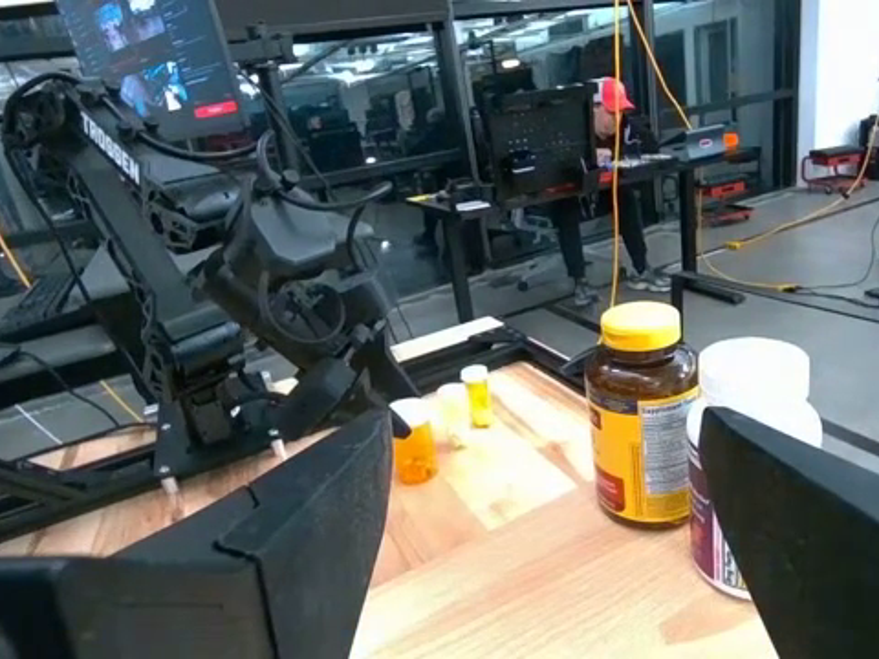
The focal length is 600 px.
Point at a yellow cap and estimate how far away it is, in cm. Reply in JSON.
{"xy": [640, 323], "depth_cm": 34.9}
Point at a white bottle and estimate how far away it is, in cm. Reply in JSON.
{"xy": [753, 368], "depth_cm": 28.6}
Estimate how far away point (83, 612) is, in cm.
3.7
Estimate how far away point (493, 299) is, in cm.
351.5
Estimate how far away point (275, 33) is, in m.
1.062
